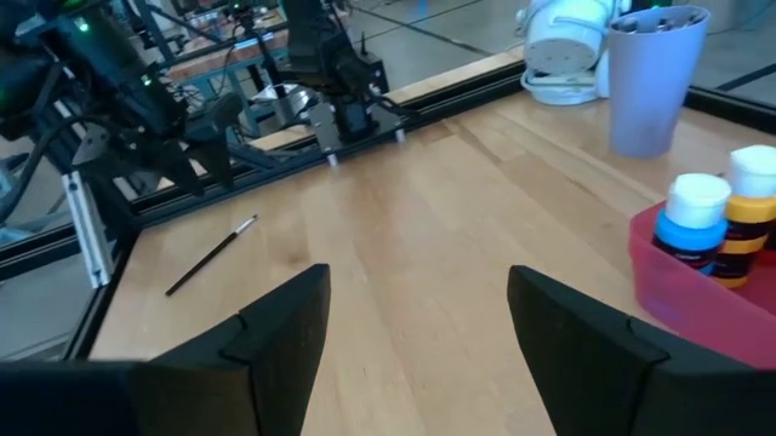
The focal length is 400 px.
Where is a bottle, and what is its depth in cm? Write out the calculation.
Pixel: (691, 225)
Edge pixels: (678, 259), (711, 176)
Apparent size = sqrt((711 - 678)^2 + (259 - 176)^2) = 89 px
Real size: about 5.2 cm
Distance = focal length * real size / apparent size = 400 * 5.2 / 89 = 23.4 cm
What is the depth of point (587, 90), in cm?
52.7
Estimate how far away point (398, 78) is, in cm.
316.4
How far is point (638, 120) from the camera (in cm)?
39.3
